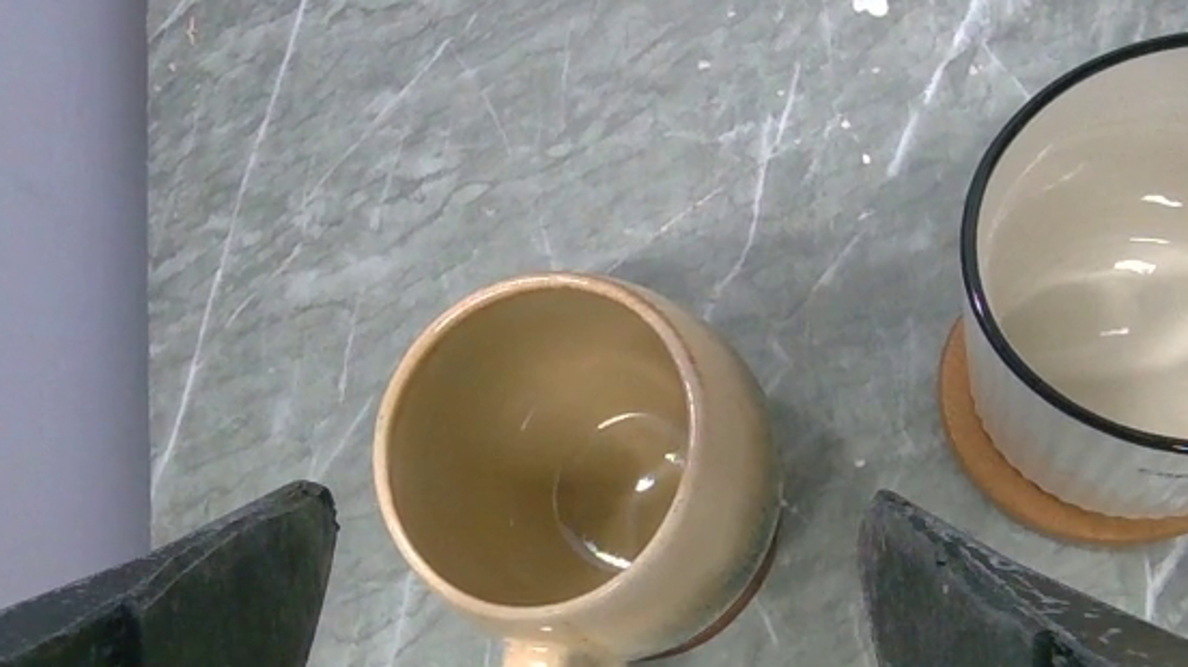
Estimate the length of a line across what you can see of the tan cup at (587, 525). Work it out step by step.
Actual size ≈ 8.7 cm
Endpoints: (438, 592), (770, 444)
Size in the image = √((770 - 438)² + (592 - 444)²) = 363 px
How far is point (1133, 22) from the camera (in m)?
0.30
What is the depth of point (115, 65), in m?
0.46
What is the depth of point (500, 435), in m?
0.27
